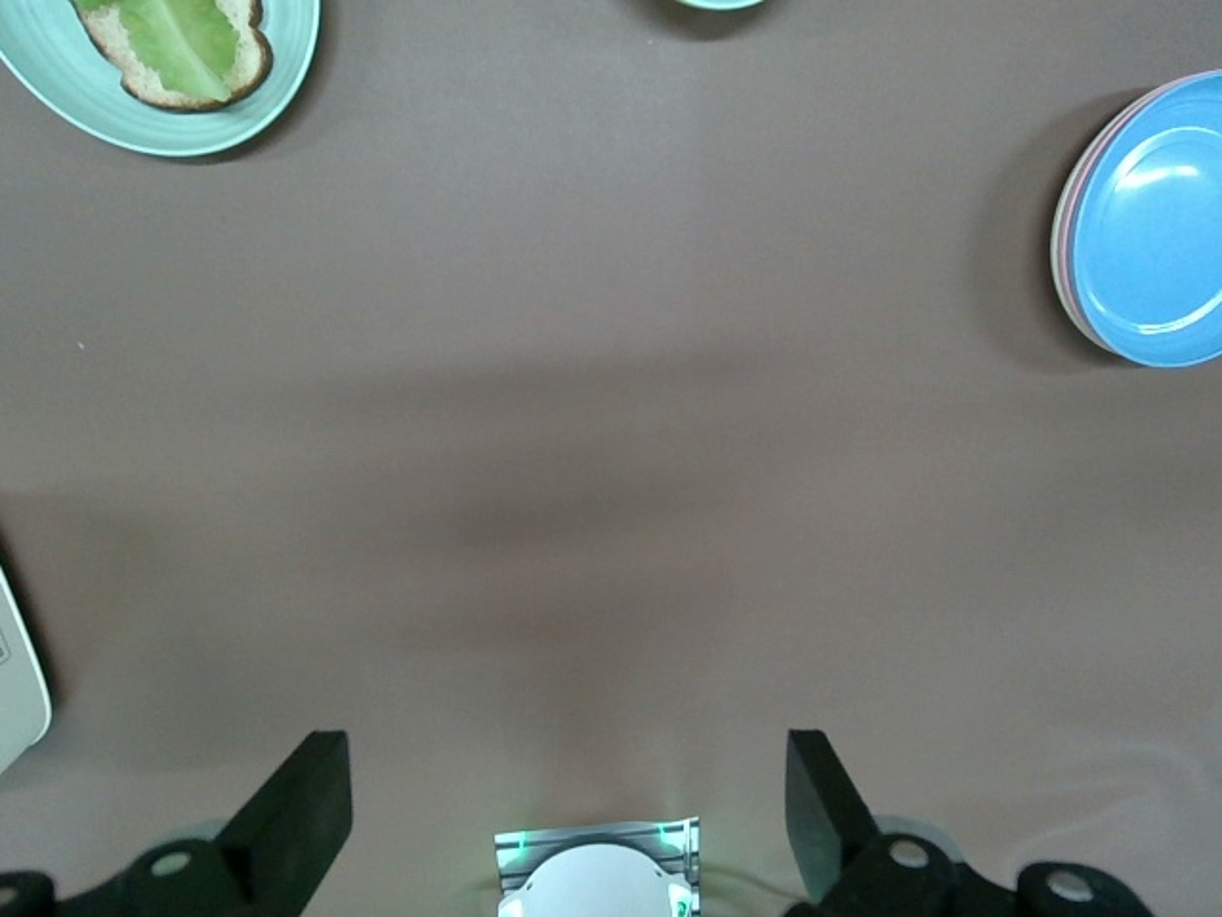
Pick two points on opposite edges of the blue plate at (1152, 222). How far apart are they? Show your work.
True size ~ 18.4 cm
Edges: (1145, 107), (1145, 363)
Size in the image = 363 - 107 = 256 px
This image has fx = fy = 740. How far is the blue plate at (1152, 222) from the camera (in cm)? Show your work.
Depth = focal length * true size / size in the image = 740 * 18.4 / 256 = 53.2 cm
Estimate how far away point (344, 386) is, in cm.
54.2
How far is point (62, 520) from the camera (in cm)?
55.7
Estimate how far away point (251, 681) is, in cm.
61.6
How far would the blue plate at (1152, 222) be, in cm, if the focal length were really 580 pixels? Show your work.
Depth = focal length * true size / size in the image = 580 * 18.4 / 256 = 41.7 cm
